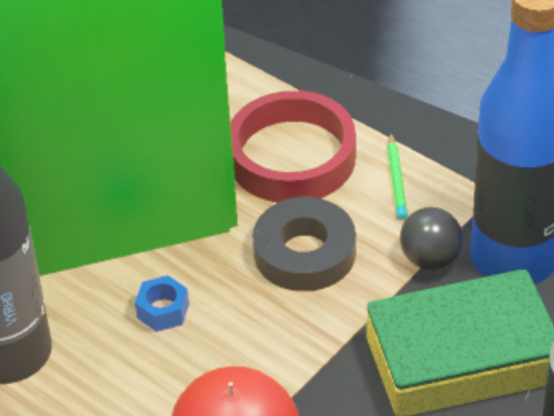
Q1. Taking the point at (113,199) as the closer one, how much farther is the point at (236,50)?
A1. 0.192 meters.

Q2. Distance between the point at (537,82) and the point at (113,199) please
A2. 0.296 meters.

Q3. Along the viewing direction, how far away is the point at (537,82)?
A3. 1.071 meters.

Q4. camera to the point at (175,108) distance pls
A4. 1.130 meters.

Q5. Between the point at (540,97) and the point at (235,61), which is further from where the shot was taken?
A5. The point at (235,61).

Q6. Q: distance between the point at (540,97) and the point at (235,61)?
A6. 0.340 meters.

